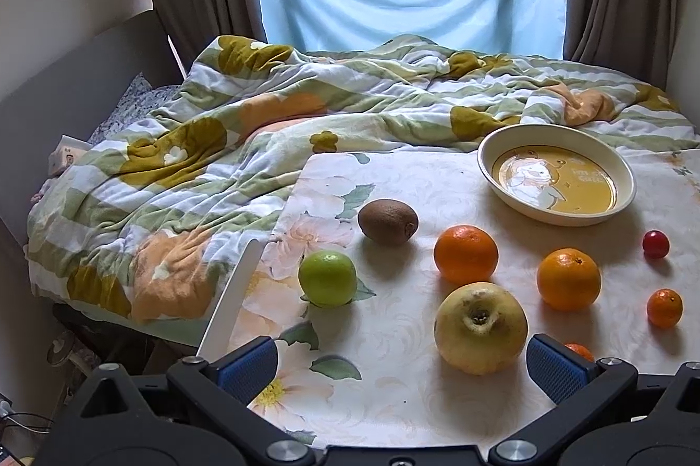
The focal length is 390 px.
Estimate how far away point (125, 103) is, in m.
1.036
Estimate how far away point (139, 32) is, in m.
1.102
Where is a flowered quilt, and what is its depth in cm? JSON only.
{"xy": [139, 236], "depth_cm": 72.1}
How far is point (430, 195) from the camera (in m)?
0.451
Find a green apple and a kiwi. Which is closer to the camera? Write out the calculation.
Green apple: at (327, 276), depth: about 32.2 cm
Kiwi: at (388, 222), depth: about 37.1 cm
Depths: 32.2 < 37.1
Closer: green apple
